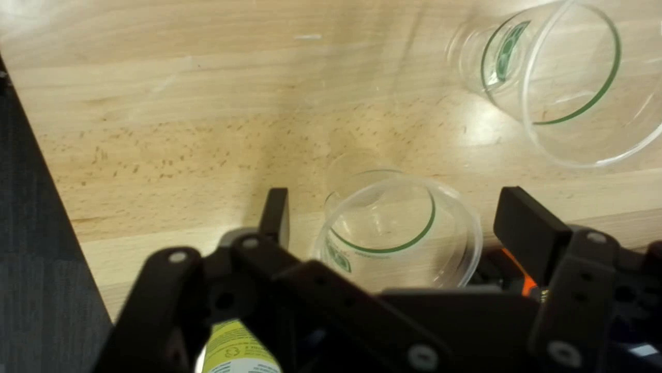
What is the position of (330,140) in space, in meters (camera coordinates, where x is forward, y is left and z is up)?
(0.294, 0.001, 0.037)

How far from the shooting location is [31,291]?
4.004ft

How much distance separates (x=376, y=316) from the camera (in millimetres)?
76

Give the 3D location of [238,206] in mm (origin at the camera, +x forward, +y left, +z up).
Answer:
(306, 75, -16)

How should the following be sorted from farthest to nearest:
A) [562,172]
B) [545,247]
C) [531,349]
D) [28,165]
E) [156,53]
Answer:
[28,165]
[562,172]
[156,53]
[545,247]
[531,349]

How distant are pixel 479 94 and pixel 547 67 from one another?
0.189 ft

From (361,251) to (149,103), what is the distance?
0.203 m

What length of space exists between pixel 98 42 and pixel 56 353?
150.9cm

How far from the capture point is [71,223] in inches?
11.51

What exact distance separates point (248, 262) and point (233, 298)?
0.017 metres

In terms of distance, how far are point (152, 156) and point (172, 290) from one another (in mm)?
219

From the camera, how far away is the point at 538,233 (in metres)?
0.132

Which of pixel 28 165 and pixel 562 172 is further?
pixel 28 165

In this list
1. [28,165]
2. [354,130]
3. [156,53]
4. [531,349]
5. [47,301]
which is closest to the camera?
[531,349]

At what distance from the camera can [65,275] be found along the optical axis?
3.982 ft

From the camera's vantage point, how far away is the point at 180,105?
0.271 m

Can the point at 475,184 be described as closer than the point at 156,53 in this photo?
No

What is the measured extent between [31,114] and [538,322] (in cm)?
31.7

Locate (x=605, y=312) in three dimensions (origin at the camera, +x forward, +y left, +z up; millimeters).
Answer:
(79, -57, -26)

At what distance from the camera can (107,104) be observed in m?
0.264

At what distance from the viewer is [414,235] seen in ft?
1.114

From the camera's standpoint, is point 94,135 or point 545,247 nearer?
point 545,247

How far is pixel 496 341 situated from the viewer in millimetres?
80
